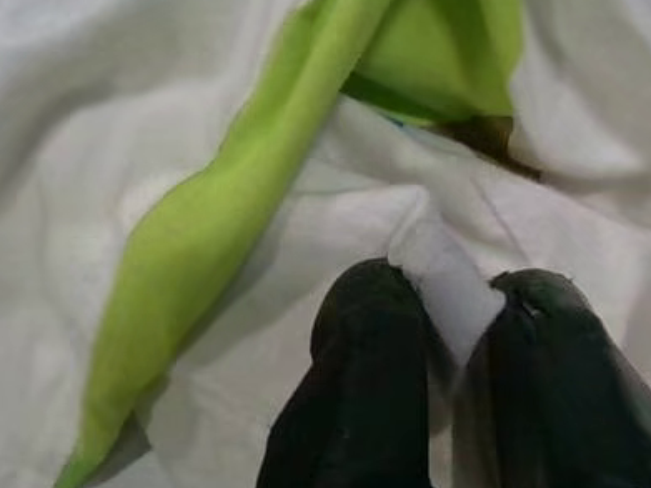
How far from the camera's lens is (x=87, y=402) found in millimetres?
133

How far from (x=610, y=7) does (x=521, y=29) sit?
0.01m

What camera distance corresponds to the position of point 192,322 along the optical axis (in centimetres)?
12.1

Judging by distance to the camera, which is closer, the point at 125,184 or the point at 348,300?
the point at 348,300

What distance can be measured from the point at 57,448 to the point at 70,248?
0.04 meters

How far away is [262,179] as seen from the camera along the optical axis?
11.0 centimetres

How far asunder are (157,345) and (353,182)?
0.04 meters

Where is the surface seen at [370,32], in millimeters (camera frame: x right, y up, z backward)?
(7, 33, -107)

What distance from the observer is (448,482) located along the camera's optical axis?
0.09 m

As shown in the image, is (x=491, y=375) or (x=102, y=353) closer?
(x=491, y=375)

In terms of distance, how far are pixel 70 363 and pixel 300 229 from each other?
53 mm

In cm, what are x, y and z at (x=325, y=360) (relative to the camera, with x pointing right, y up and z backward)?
(0.0, -1.3, -7.3)

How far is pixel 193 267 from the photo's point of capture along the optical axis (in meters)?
0.11

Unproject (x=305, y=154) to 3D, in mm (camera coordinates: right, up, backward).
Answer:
(-3, 15, -115)

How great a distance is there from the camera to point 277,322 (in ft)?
0.38

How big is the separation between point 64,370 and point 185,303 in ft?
0.11

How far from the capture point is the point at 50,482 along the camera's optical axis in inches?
5.90

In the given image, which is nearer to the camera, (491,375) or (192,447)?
(491,375)

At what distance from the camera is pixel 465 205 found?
0.12 metres

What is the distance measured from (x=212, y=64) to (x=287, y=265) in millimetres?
36

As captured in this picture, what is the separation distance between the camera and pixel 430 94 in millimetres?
119
